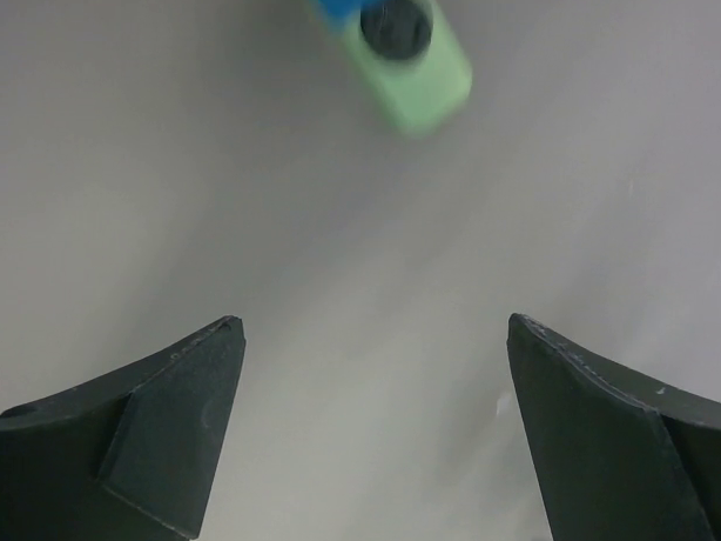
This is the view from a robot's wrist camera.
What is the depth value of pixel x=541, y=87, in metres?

It's about 0.280 m away.

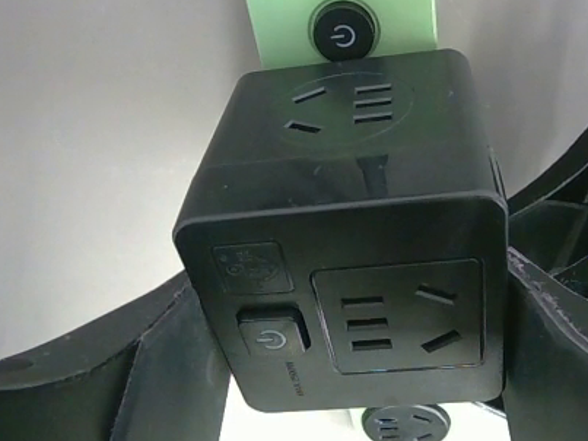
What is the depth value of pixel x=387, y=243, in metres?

It's about 0.098 m away.

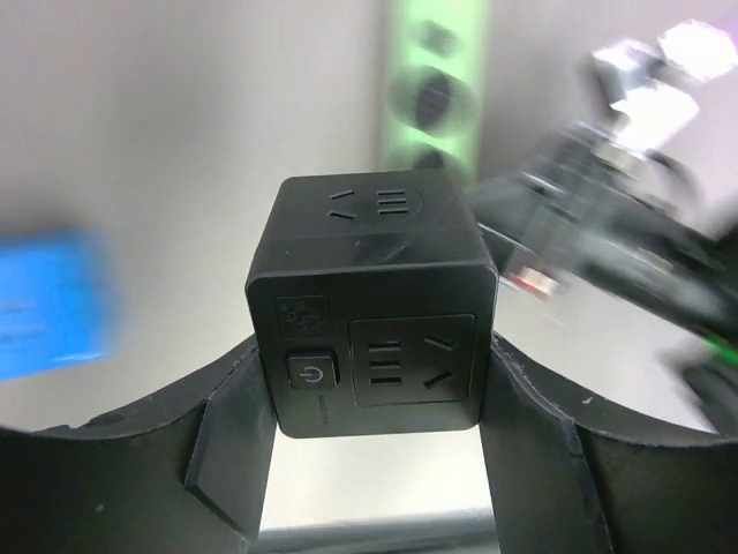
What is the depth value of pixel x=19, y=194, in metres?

It's about 0.245 m away.

